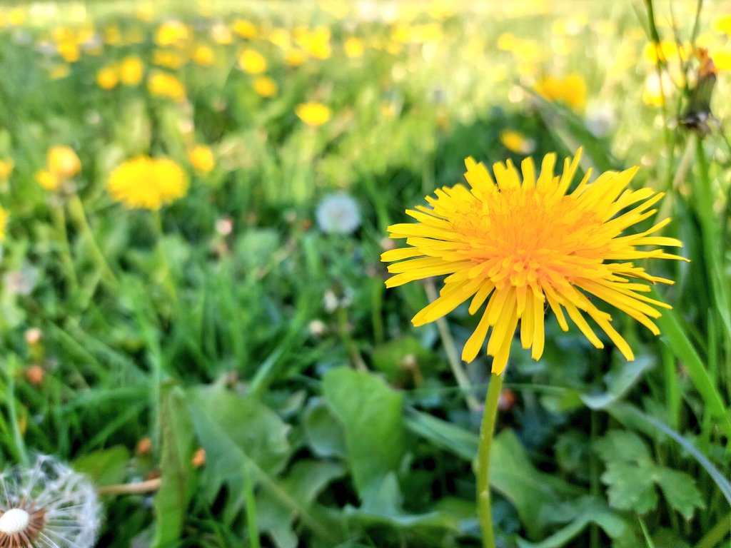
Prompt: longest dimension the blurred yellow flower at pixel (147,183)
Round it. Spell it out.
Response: four centimetres

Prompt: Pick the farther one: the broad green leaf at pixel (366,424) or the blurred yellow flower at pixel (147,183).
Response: the blurred yellow flower

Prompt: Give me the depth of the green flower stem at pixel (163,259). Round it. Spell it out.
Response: thirty-five centimetres

